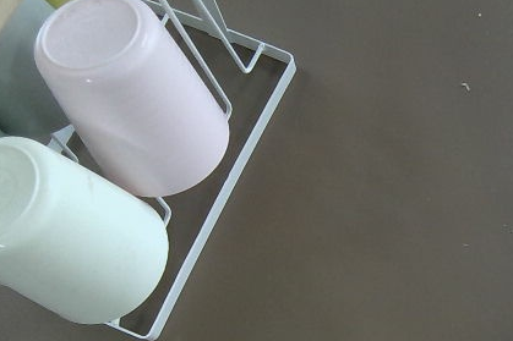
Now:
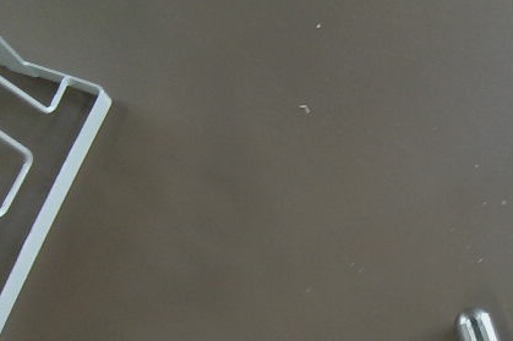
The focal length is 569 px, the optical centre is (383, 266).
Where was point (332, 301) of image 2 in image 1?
[486, 256]
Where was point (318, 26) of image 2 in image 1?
[479, 15]
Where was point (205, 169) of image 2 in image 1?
[377, 132]
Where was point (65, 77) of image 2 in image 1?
[261, 44]
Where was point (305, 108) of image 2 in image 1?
[466, 86]
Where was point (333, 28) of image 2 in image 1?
[494, 18]
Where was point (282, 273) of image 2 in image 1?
[442, 228]
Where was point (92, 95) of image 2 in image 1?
[282, 62]
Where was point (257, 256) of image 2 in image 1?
[421, 211]
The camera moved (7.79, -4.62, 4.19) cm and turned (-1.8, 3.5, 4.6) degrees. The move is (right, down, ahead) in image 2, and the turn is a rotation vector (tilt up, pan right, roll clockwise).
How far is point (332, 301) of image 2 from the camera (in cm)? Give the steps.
Match in image 1: (486, 256)
Lens distortion: small
With the camera's turn undone = (486, 256) rotated by (1.8, -3.5, -4.6) degrees = (449, 232)
Disparity in x = 449 - 332 = 117 px
Pixels from centre = 449 - 383 = 66 px
Depth = (focal length * move right - pixels from centre * move ahead) / disparity = (569 * 7.79 - 66 * 4.19) / 117 = (4432.51 - 276.54) / 117 = 4155.97 / 117 = 35.5 cm
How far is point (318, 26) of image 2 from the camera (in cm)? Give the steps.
Match in image 1: (479, 15)
Lens distortion: small
With the camera's turn undone = (479, 15) rotated by (1.8, -3.5, -4.6) degrees = (424, -10)
Disparity in x = 424 - 318 = 106 px
Pixels from centre = 424 - 383 = 41 px
Depth = (focal length * move right - pixels from centre * move ahead) / disparity = (569 * 7.79 - 41 * 4.19) / 106 = (4432.51 - 171.79) / 106 = 4260.72 / 106 = 40.2 cm
